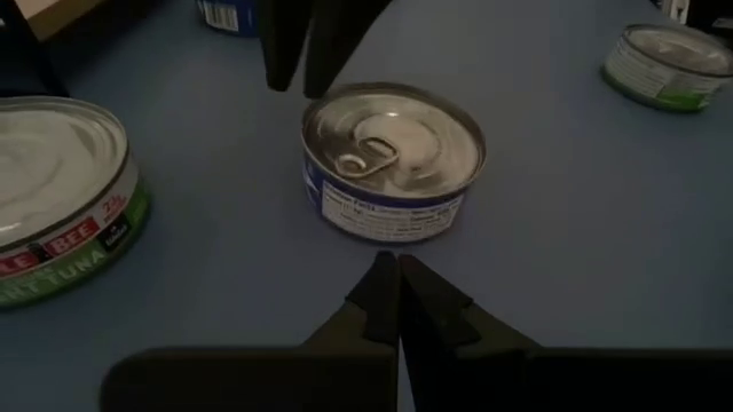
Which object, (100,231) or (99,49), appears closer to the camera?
(100,231)

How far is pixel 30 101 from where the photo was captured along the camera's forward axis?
15.7cm

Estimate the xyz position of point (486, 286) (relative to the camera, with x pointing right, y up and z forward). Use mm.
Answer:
(51, -33, 161)

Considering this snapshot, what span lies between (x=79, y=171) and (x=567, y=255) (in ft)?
0.690

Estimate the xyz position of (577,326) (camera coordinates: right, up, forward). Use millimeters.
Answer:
(87, -49, 153)

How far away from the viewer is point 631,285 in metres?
0.170

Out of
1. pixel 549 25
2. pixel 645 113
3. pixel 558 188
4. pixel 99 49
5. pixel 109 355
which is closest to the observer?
pixel 109 355

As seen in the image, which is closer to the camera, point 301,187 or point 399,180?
point 399,180

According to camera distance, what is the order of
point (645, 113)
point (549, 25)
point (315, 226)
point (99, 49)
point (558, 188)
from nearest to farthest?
1. point (315, 226)
2. point (558, 188)
3. point (99, 49)
4. point (645, 113)
5. point (549, 25)

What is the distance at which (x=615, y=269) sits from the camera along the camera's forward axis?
0.574 ft

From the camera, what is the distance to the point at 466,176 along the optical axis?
15.6cm

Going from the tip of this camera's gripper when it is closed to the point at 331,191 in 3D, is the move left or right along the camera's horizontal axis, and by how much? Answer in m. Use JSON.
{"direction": "left", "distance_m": 0.025}

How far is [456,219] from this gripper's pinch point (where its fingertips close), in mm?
84

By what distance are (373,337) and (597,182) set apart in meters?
0.207

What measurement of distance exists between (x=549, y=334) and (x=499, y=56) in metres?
0.243

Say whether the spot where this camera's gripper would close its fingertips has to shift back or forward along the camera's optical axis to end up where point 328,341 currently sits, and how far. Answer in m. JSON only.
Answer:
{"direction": "back", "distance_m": 0.051}

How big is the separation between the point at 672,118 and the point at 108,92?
1.271ft

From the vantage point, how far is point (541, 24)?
369mm

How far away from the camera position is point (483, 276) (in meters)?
0.165

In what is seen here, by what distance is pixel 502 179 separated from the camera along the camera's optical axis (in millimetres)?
208

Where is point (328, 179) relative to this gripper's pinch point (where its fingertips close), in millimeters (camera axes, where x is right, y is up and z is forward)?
(-27, 32, 42)

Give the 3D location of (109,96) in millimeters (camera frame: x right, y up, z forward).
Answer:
(-154, 67, 219)

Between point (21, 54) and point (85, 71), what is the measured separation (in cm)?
5.3

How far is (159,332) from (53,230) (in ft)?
0.159

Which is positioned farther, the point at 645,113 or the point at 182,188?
the point at 645,113

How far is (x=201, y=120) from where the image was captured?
0.214 m

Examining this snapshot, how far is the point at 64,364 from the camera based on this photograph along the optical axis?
0.401 feet
